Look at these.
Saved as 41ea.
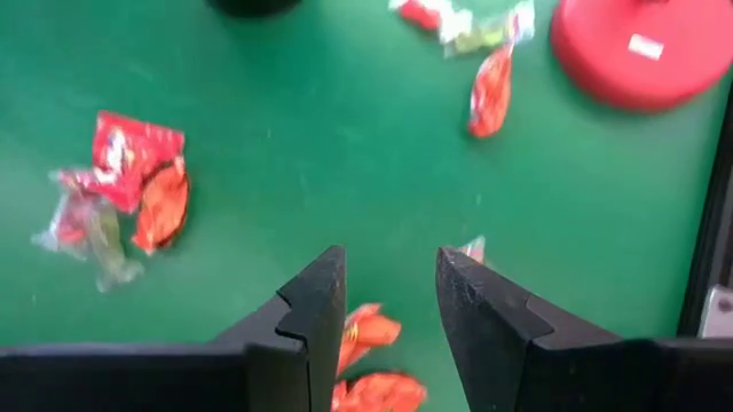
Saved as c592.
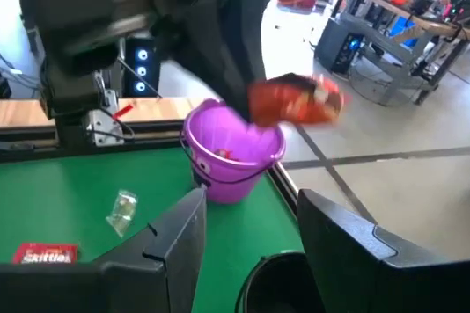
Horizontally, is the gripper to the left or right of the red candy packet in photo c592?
right
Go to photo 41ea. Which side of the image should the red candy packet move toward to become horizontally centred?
left
